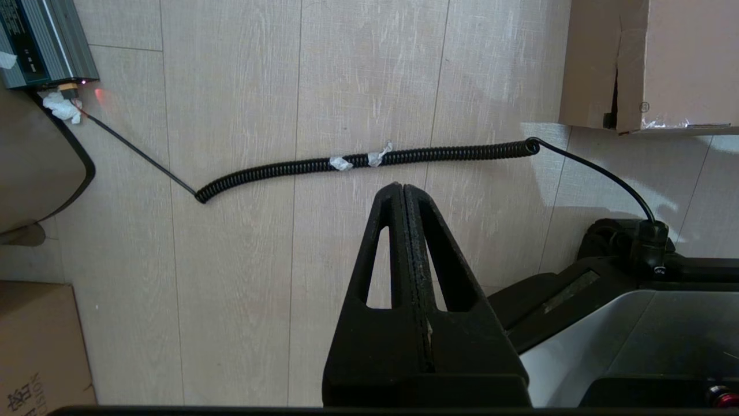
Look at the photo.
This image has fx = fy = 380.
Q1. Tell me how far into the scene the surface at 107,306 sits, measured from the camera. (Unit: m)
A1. 0.67 meters

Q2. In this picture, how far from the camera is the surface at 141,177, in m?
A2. 0.60 meters

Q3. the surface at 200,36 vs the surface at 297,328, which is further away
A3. the surface at 297,328

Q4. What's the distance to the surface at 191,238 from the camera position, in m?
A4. 0.63 meters

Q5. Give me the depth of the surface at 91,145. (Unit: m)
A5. 0.60 meters

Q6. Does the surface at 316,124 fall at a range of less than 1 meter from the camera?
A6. yes

